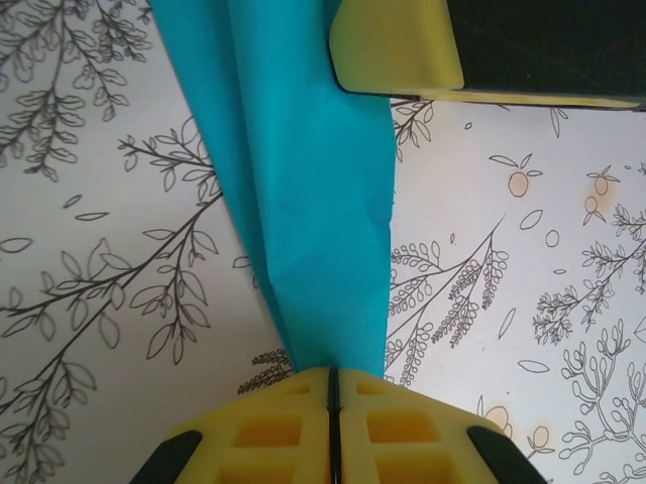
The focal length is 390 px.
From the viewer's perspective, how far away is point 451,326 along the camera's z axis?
113 millimetres

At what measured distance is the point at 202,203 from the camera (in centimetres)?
8.8

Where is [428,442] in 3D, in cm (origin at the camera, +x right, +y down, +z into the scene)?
(1.7, 3.3, 6.5)

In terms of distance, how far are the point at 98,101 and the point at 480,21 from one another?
75 millimetres

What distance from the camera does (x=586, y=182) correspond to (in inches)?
5.39

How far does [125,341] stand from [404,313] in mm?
68

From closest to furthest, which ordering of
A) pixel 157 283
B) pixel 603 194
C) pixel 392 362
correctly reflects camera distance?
pixel 157 283 < pixel 392 362 < pixel 603 194

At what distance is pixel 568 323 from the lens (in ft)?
0.432

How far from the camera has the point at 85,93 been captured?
8.0cm

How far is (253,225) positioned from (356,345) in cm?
4.0

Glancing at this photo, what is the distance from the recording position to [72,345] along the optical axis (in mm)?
78

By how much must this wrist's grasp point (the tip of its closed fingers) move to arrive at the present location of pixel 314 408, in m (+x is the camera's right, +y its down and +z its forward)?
(-0.004, -0.005, -0.024)

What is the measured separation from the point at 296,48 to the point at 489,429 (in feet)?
0.289

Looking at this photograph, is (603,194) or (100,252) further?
(603,194)

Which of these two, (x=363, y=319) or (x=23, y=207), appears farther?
(x=363, y=319)

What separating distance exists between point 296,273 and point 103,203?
0.044m

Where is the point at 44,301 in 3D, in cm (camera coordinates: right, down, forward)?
(-5.5, 1.2, 7.7)

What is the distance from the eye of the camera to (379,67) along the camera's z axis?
8.2cm

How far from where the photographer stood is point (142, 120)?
0.084 metres

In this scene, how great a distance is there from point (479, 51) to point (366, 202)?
46 millimetres

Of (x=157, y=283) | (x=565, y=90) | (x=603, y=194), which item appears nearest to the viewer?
(x=565, y=90)

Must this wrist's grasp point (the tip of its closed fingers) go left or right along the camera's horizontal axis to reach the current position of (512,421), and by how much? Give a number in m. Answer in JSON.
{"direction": "right", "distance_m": 0.056}

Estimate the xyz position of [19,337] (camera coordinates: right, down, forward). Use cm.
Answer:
(-5.9, 1.8, 7.5)

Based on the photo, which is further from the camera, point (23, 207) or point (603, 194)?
point (603, 194)

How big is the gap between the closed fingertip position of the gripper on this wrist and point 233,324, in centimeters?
2.8

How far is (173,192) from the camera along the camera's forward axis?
8.6cm

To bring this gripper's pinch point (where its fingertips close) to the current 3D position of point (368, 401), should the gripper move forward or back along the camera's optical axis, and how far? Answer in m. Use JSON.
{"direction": "back", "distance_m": 0.022}
